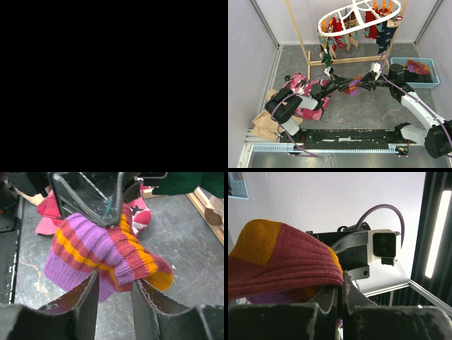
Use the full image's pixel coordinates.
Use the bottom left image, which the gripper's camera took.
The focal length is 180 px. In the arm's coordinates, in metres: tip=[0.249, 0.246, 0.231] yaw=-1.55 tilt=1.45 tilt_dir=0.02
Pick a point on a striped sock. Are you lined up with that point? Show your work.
Striped sock: pixel (99, 248)
Spot straight below the gripper: (114, 273)
Gap right in the image ≈ -0.013 m
Gap up in the image ≈ 0.006 m
Image right, in the arm's axes = (cos(yaw), sin(yaw)) = (cos(-1.55), sin(-1.55)) = (0.021, -1.000)
Image up, in the arm's axes = (-sin(yaw), cos(yaw)) = (1.000, 0.021)
Move = gap right · image right + gap up · image up = -0.013 · (0.021, -1.000) + 0.006 · (1.000, 0.021) = (0.006, 0.013) m
Target = tip + move = (0.249, 0.246) + (0.006, 0.013) = (0.255, 0.259) m
Distance to move = √(0.006² + 0.013²) = 0.014 m
Lined up (within 0.02 m)? 0.014 < 0.02, so yes
